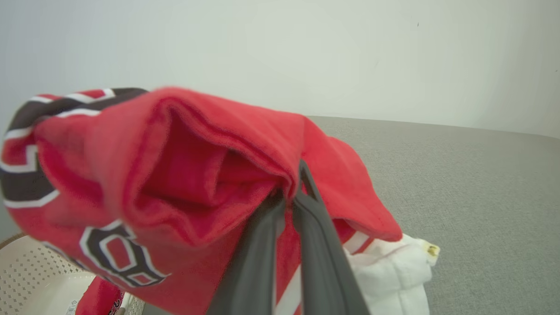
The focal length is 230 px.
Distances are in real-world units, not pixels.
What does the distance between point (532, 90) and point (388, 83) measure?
1.545ft

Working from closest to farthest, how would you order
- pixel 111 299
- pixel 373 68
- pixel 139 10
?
pixel 111 299, pixel 139 10, pixel 373 68

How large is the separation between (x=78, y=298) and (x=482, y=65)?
45.31 inches

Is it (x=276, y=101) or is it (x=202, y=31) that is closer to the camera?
(x=202, y=31)

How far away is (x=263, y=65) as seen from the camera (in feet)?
1.92

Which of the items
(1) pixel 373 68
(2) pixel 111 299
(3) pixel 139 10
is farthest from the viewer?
(1) pixel 373 68

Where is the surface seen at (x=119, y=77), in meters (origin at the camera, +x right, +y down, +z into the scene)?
(-0.421, -0.211, 0.581)

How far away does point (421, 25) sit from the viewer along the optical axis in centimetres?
54.8

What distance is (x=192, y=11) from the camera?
0.51 metres

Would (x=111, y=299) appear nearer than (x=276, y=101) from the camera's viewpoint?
Yes

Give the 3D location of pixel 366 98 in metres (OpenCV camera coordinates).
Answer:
(0.248, -0.169, 0.654)

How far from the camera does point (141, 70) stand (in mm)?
575

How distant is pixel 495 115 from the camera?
70.5 centimetres

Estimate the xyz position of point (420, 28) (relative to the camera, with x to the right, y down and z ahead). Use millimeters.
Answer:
(345, -316, 552)

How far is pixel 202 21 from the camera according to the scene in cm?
51.9

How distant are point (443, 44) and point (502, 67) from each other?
214mm

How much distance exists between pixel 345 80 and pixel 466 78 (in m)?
0.35

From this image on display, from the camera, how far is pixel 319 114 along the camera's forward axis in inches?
26.49

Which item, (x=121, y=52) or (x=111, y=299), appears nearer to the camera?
(x=111, y=299)

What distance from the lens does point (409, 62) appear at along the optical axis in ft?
1.97

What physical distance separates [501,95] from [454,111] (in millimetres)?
148

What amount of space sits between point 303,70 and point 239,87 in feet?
0.58

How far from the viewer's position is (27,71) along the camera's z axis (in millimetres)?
552
